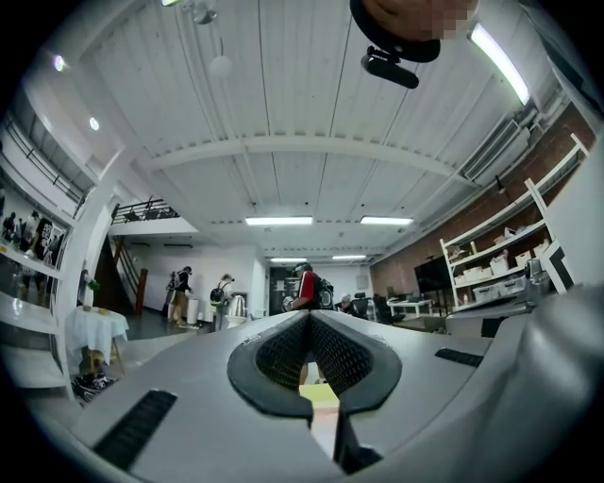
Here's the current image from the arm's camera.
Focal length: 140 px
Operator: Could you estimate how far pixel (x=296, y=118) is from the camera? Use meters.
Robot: 1.29m
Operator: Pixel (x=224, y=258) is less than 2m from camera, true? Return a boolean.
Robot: False
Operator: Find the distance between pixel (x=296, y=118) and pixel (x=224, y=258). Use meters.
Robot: 4.12m
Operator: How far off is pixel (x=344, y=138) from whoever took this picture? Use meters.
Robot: 1.52m
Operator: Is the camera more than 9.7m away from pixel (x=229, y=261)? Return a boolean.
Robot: False
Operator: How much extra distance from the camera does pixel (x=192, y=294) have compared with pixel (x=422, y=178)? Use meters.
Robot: 1.28m
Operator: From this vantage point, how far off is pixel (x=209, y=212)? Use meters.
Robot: 2.80m
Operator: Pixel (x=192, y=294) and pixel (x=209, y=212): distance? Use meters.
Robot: 2.48m
